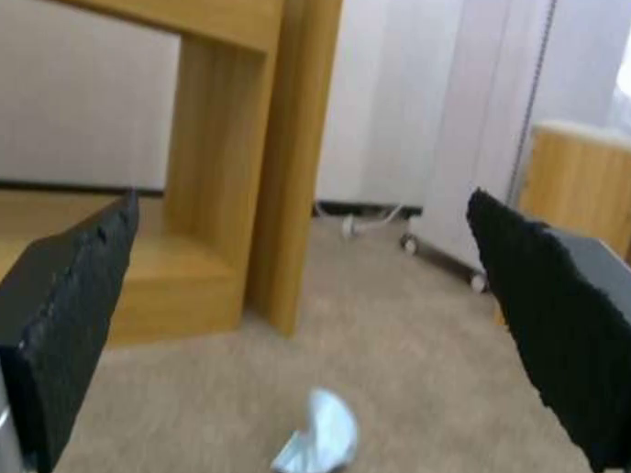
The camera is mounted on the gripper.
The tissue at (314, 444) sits 0.571m from the camera.
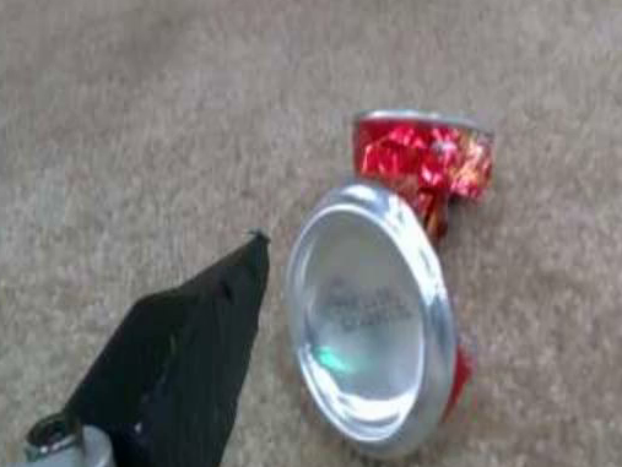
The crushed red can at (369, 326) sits 0.149m from the camera.
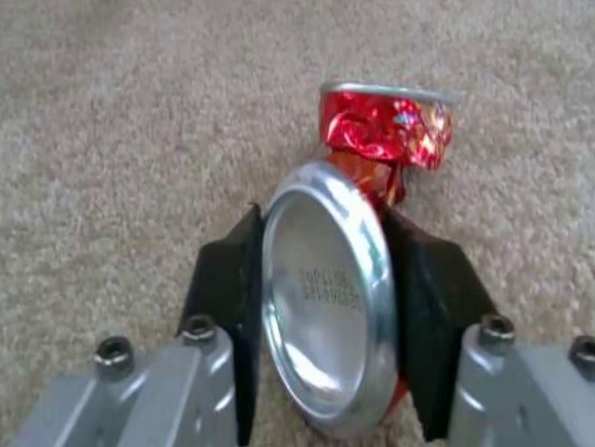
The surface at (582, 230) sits 0.166m from the camera.
